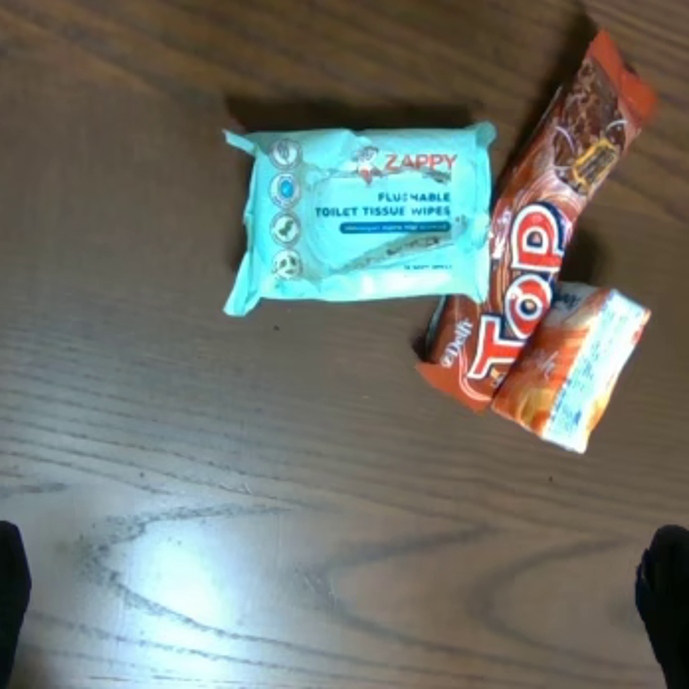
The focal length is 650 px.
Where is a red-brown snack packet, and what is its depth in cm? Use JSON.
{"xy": [598, 113], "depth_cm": 29.2}
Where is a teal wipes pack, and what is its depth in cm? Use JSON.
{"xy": [367, 204], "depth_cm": 27.5}
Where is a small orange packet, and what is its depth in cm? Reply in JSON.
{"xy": [565, 373], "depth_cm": 28.7}
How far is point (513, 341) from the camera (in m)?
0.305
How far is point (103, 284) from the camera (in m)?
0.286
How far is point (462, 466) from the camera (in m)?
0.339
